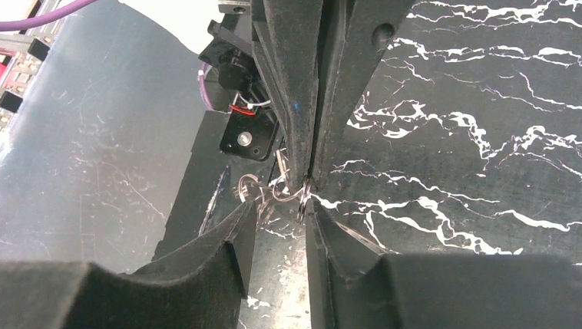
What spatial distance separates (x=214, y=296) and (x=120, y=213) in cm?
44.1

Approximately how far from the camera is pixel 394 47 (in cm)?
42.6

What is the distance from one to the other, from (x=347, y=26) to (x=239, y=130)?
34.7 cm

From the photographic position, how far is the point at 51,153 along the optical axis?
53.4 centimetres

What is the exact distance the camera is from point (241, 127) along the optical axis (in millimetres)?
446

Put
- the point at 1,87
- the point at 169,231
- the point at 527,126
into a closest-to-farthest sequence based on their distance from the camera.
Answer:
1. the point at 527,126
2. the point at 169,231
3. the point at 1,87

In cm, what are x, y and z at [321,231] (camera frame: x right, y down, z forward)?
(1.0, 2.1, 10.5)

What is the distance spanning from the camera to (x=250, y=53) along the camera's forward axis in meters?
0.33

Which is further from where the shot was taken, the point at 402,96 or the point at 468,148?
the point at 402,96

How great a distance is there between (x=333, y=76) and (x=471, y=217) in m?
0.29

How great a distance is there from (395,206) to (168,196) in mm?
291

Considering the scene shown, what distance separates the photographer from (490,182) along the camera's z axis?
34.4 cm

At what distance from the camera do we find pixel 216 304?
7.9 centimetres

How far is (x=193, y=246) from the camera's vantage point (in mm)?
91

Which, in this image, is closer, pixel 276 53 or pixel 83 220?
pixel 276 53

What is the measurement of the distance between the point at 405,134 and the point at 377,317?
367 millimetres

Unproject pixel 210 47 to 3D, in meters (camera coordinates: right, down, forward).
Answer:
(-0.079, -0.116, 0.330)

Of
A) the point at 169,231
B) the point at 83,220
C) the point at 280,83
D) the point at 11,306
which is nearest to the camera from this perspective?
the point at 11,306

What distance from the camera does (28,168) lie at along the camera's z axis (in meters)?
0.54

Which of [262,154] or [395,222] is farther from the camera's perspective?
[262,154]

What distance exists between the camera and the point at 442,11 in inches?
16.62

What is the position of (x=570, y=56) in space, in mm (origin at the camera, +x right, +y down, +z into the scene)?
(310, -120, 362)

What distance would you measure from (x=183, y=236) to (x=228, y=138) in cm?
13.9
